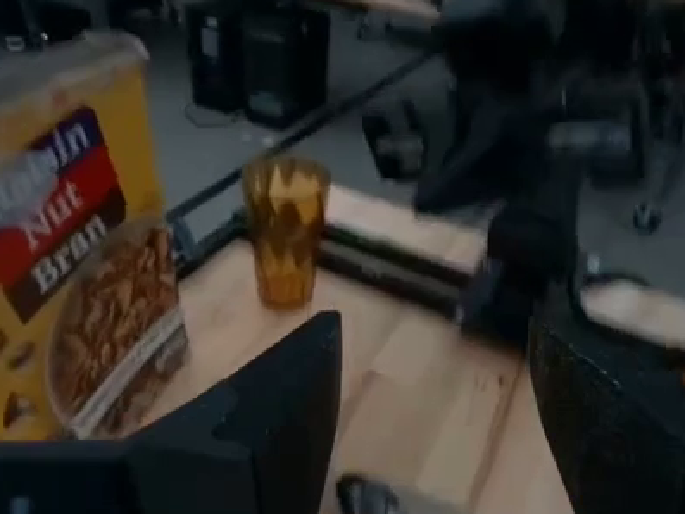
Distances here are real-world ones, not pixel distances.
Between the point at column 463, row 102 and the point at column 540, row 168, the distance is 6 centimetres.
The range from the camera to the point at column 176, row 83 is 319 centimetres.
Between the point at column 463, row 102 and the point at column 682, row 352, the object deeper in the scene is the point at column 682, row 352.
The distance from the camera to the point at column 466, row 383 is 57 centimetres.
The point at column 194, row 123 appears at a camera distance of 283 centimetres.
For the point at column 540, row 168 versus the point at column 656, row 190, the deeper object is the point at column 656, row 190.
